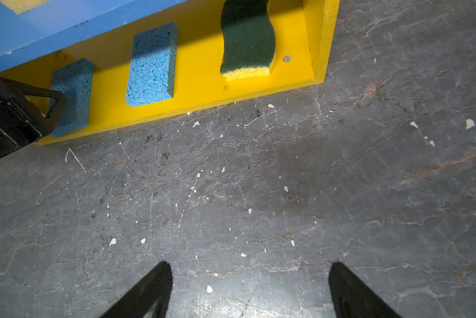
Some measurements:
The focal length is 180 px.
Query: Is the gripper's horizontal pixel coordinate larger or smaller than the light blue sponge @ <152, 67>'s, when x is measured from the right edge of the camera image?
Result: Smaller
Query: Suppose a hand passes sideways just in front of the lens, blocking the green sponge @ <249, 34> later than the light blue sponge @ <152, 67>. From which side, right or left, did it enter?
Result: Left
